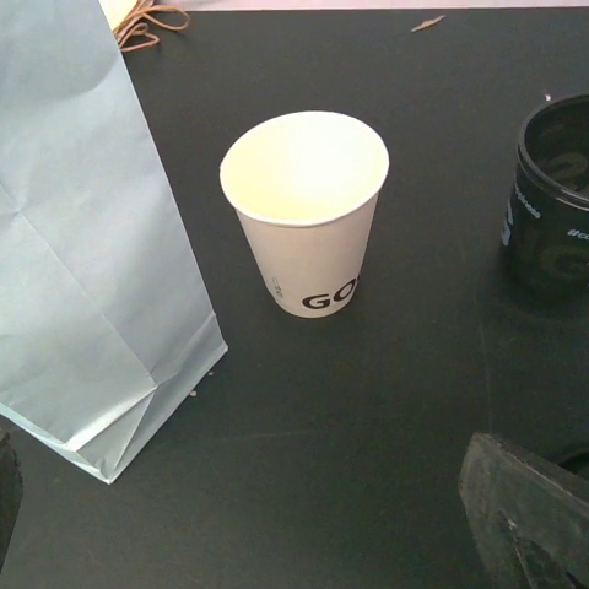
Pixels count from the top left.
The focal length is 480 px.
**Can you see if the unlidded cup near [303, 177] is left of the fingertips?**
Nope.

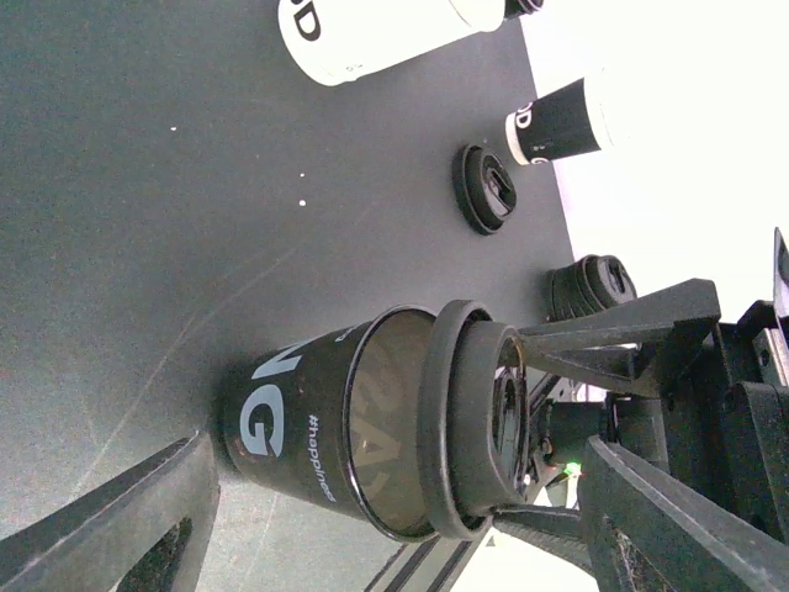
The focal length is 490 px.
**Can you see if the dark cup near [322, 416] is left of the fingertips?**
Yep.

